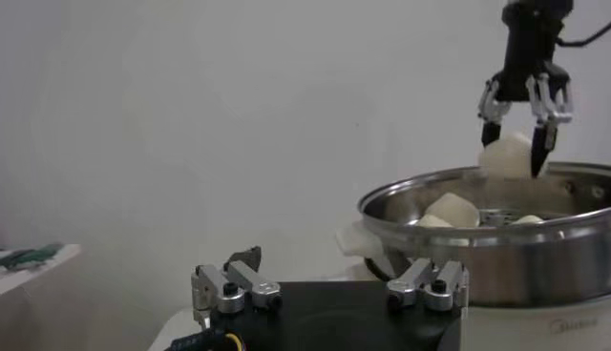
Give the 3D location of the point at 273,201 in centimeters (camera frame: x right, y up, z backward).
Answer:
(-7.6, -5.0, -68.2)

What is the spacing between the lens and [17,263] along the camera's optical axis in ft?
1.61

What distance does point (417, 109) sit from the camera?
2.188ft

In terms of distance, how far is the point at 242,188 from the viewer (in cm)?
67.4

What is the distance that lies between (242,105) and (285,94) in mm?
91

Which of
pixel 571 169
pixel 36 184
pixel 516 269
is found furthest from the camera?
pixel 36 184

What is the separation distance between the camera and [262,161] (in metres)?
0.67

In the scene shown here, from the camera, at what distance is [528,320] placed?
0.871 ft

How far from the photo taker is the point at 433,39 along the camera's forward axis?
64.9cm

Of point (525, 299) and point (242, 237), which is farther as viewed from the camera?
point (242, 237)

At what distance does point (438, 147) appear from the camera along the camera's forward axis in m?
0.68

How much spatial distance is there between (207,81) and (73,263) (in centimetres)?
49.7

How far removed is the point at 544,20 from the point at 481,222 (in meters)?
0.27

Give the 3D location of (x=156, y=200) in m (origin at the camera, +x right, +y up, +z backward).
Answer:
(-0.327, -0.048, -0.670)

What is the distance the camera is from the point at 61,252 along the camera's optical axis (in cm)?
54.4

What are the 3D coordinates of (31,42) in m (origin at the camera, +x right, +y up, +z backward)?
(-0.544, 0.267, -0.611)

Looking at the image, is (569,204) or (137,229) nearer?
(569,204)

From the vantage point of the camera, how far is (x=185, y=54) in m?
0.63

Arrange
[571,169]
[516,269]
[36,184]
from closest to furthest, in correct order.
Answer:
[516,269] < [571,169] < [36,184]

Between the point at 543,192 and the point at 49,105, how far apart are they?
2.952 ft

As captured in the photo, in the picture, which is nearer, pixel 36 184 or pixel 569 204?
pixel 569 204

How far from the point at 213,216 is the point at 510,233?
0.57 m

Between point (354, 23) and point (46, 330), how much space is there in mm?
952
